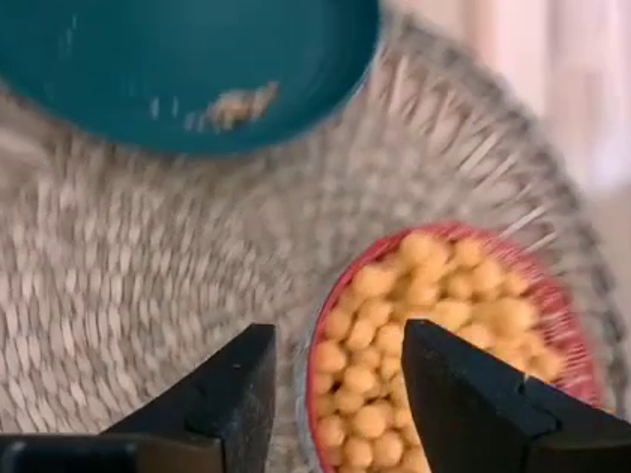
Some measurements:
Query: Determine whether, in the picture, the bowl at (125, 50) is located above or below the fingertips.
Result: Above
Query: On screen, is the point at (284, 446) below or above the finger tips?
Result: Below
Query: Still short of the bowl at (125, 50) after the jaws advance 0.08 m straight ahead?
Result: Yes
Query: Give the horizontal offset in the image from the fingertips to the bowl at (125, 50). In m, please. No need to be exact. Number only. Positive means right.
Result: -0.09
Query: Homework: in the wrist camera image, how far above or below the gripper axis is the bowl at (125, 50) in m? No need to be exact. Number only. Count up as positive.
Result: 0.06
